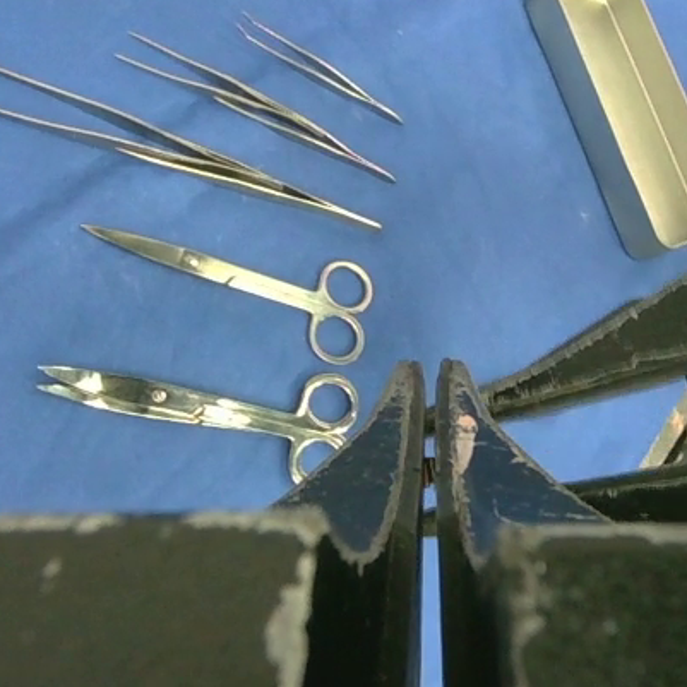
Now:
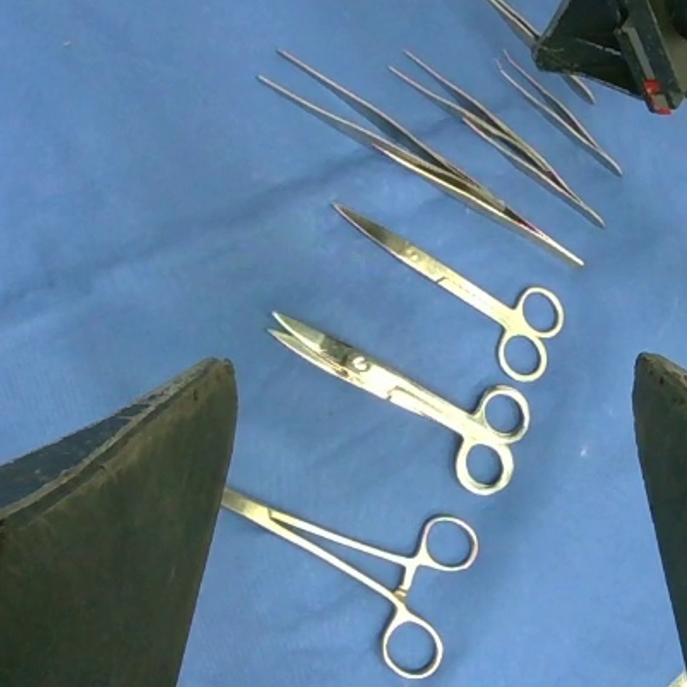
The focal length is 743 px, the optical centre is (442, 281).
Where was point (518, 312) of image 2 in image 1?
[322, 293]
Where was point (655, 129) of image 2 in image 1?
[427, 67]
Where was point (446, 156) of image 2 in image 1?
[205, 144]
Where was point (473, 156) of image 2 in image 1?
[237, 137]
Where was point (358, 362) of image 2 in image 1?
[155, 394]
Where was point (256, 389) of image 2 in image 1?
[43, 455]
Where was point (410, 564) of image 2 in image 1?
hidden
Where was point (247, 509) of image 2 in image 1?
hidden
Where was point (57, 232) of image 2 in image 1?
out of view
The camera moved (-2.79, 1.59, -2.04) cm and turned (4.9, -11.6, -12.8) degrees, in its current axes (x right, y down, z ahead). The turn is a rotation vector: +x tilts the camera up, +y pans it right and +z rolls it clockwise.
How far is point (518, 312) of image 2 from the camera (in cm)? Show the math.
Same point in image 1: (322, 293)
Lens distortion: small
Without the rotation = (322, 293) rotated by (-4.9, 11.6, 12.8) degrees = (465, 346)
Parallax in x = 465 - 518 = -53 px
Pixels from centre = 465 - 442 = 23 px
Depth = (focal length * move right - pixels from centre * move ahead) / parallax = (743 * (-2.79) - 23 * (-2.04)) / (-53) = (-2072.97 - (-46.92)) / (-53) = -2026.05 / (-53) = 38.2 cm
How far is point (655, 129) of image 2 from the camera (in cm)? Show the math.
Same point in image 1: (427, 67)
Lens distortion: small
Without the rotation = (427, 67) rotated by (-4.9, 11.6, 12.8) degrees = (618, 149)
Parallax in x = 618 - 655 = -37 px
Pixels from centre = 618 - 442 = 176 px
Depth = (focal length * move right - pixels from centre * move ahead) / parallax = (743 * (-2.79) - 176 * (-2.04)) / (-37) = (-2072.97 - (-359.04)) / (-37) = -1713.93 / (-37) = 46.3 cm
